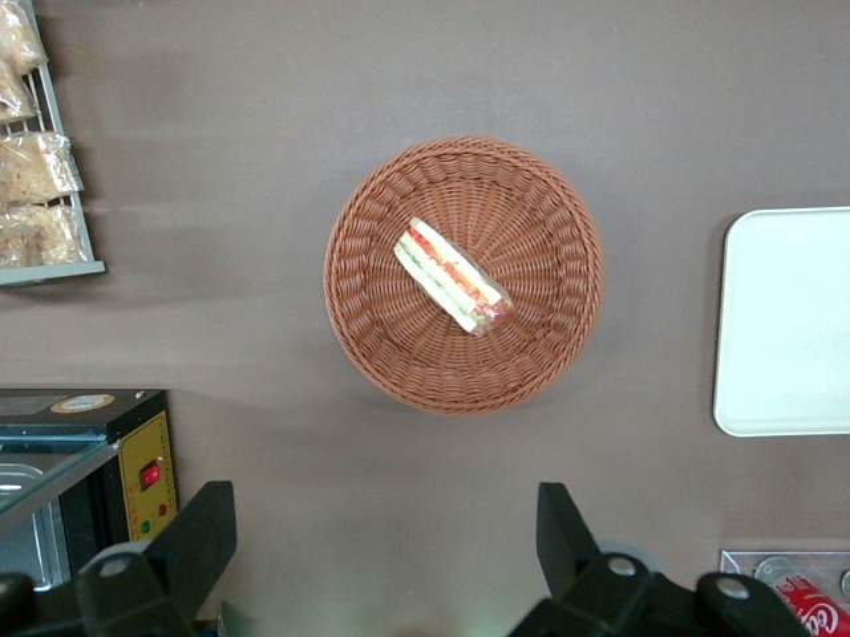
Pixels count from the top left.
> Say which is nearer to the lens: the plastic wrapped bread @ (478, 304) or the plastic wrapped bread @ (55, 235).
The plastic wrapped bread @ (478, 304).
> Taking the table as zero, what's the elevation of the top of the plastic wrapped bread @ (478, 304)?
13.2 cm.
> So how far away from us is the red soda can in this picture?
57.2 cm.
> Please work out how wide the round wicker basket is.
29.2 cm.
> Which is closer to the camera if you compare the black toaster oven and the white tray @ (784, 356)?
The black toaster oven.
